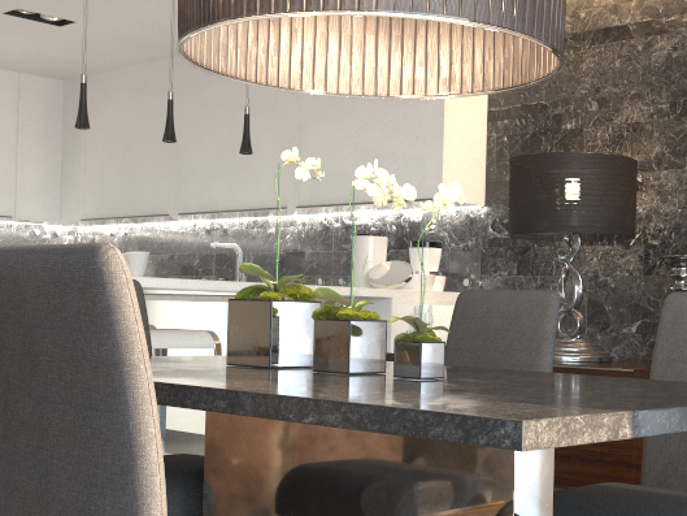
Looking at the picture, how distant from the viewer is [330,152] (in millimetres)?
6469

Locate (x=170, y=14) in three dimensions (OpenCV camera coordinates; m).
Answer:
(-0.95, -1.34, 6.48)

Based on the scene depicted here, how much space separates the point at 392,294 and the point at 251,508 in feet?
10.3

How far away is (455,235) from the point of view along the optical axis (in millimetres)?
6207

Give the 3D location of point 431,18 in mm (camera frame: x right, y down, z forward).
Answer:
(157, -420, 2029)

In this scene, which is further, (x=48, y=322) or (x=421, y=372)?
(x=421, y=372)

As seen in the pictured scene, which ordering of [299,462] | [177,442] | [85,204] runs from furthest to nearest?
[85,204], [177,442], [299,462]

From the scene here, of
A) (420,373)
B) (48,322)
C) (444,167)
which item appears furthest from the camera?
(444,167)

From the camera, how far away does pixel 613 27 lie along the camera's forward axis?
220 inches

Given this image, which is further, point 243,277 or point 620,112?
point 243,277

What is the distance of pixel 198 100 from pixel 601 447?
3787 mm

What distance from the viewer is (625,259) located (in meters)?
5.46

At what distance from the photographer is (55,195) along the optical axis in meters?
8.46

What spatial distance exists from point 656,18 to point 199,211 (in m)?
3.17

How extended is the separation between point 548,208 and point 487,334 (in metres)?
1.91

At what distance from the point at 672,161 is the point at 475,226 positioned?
1.19 meters

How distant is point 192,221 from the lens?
7.88 m

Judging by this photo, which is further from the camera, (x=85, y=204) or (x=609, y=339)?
(x=85, y=204)

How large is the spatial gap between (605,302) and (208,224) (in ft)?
10.4

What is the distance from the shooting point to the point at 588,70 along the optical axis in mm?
5674

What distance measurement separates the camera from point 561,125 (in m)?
5.77

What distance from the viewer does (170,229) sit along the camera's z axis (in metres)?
8.06

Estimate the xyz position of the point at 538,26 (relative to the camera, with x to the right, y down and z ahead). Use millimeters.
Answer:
(370, -437, 2164)
